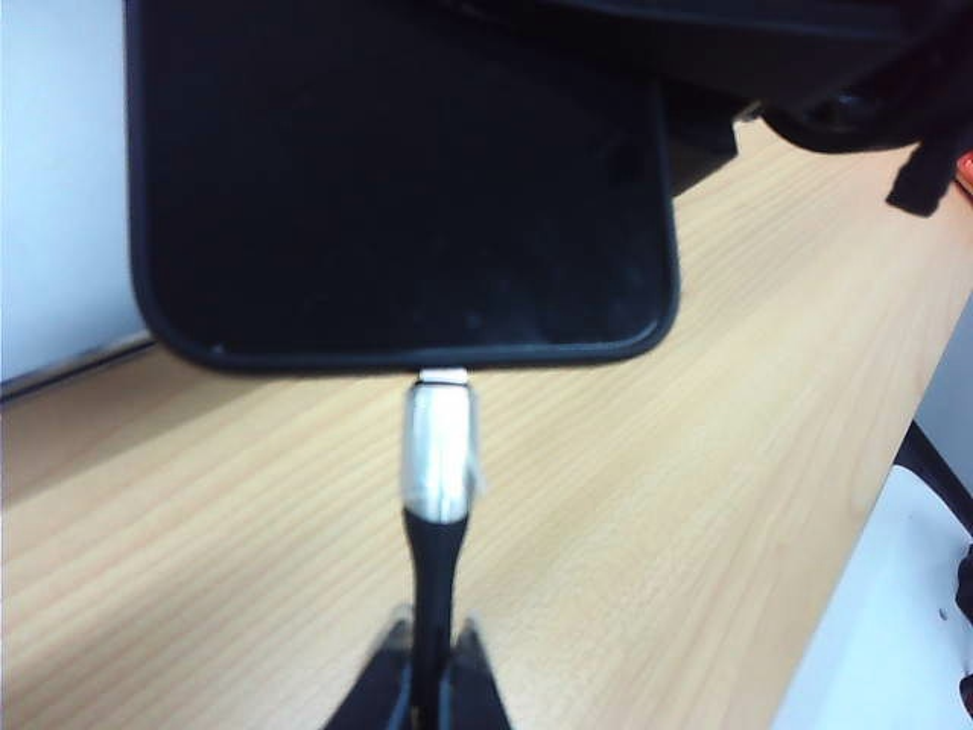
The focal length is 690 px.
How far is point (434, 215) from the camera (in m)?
0.096
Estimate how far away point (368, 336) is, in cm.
9.0
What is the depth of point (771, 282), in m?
0.382
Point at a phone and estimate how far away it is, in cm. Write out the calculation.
Position in the image: (376, 183)
Endpoints: (129, 186), (668, 186)
Size in pixels = 668 - 129 = 539 px
Real size: about 7.6 cm
Depth = focal length * real size / size in pixels = 690 * 7.6 / 539 = 9.7 cm
